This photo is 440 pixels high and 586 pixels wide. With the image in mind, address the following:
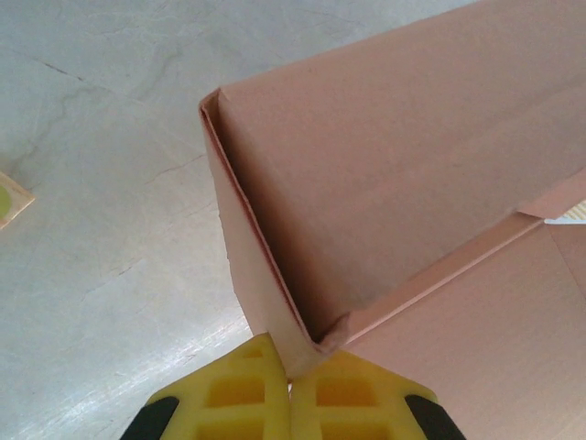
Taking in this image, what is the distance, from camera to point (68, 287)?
0.200 metres

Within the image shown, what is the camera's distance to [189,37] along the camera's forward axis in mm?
221

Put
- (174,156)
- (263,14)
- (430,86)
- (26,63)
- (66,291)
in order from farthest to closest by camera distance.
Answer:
(263,14)
(174,156)
(66,291)
(26,63)
(430,86)

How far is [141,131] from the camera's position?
21.2cm

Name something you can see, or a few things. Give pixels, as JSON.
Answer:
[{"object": "small tan block", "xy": [7, 196]}]

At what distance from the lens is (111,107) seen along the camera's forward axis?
7.91 inches

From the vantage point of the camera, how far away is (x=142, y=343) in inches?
9.02

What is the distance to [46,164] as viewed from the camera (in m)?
0.186

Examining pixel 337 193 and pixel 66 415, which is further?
pixel 66 415

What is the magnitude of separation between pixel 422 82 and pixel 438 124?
0.037ft

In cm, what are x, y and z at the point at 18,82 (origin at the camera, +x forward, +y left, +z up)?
(17.5, 13.2, 6.8)

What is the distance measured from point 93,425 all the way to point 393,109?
0.815 ft

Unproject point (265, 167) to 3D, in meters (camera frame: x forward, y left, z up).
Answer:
(0.071, 0.004, 0.011)

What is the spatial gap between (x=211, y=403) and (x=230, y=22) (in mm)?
239

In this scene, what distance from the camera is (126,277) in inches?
8.58

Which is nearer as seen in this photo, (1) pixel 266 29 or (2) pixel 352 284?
(2) pixel 352 284

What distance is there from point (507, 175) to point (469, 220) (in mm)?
16

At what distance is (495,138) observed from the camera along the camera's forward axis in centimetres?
7.8
